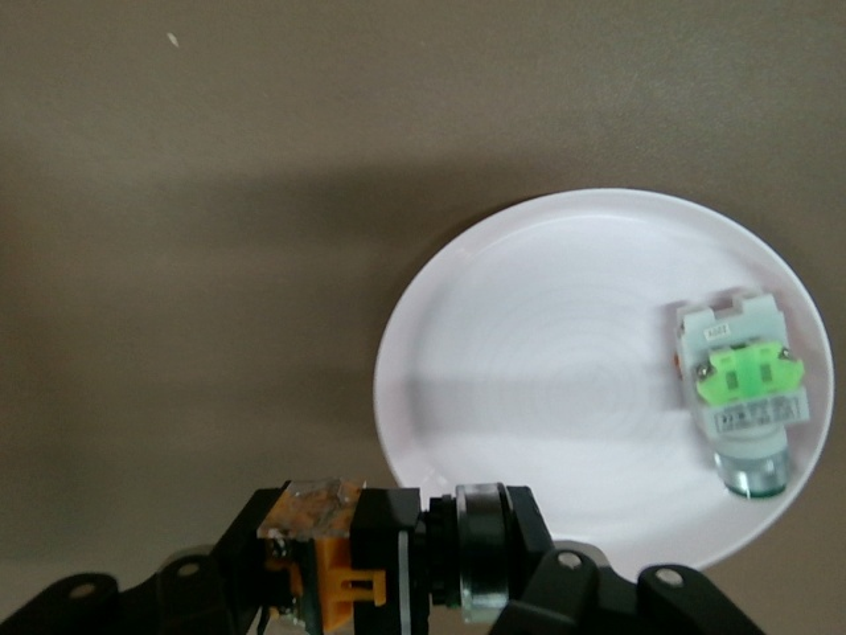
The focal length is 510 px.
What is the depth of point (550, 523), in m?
0.252
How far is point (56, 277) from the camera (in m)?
0.259
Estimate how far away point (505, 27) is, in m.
0.194
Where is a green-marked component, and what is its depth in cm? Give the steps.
Location: (756, 369)
Endpoints: (743, 345), (754, 397)
Apparent span = sqrt((754 - 743)**2 + (397 - 345)**2) = 53 px
Physical span ~ 2.1 cm
Depth = focal length * physical span / apparent span = 510 * 2.1 / 53 = 20.2 cm
